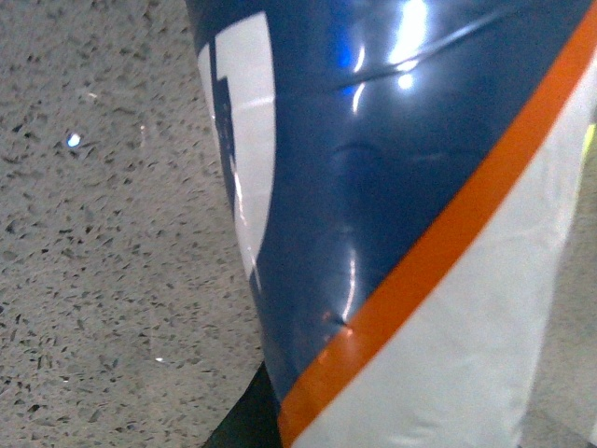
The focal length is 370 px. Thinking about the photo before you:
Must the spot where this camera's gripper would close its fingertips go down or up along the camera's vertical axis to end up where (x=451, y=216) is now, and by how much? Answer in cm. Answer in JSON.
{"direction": "up", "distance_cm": 2.5}

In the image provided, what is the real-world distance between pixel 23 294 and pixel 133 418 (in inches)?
2.13

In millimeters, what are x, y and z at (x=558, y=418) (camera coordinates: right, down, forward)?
(196, 144, 278)

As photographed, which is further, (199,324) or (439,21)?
(199,324)

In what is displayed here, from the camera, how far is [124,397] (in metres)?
0.120

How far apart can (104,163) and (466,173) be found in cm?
9.4

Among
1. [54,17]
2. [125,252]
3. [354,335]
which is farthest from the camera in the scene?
[125,252]

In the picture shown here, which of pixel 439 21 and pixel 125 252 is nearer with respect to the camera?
pixel 439 21

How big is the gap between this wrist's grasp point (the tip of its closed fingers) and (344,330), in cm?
3.8

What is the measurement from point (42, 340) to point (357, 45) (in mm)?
114

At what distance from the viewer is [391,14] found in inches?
2.47

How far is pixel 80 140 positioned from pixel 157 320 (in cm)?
5.9

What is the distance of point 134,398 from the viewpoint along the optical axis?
12.2 centimetres

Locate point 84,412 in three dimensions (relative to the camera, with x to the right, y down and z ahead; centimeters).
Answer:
(-6.7, 5.7, 11.5)

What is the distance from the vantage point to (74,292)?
0.108 meters

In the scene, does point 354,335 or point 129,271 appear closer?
point 354,335

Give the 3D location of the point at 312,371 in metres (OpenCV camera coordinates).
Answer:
(0.002, 0.024, 0.062)

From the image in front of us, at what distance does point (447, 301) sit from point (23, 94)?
110 millimetres

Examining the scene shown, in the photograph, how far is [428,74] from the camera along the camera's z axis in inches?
2.59

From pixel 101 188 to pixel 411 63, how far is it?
0.289 feet

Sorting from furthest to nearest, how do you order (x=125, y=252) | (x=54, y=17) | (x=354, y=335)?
(x=125, y=252) → (x=54, y=17) → (x=354, y=335)

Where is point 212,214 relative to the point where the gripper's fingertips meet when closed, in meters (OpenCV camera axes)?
(-0.036, -0.027, 0.021)

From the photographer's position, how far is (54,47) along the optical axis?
3.66 inches

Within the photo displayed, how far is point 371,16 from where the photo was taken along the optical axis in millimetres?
63

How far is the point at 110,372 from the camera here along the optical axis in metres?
0.116

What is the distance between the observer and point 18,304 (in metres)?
0.102

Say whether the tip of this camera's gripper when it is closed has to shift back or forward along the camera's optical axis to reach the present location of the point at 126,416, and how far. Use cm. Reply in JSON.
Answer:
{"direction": "forward", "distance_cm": 2.1}
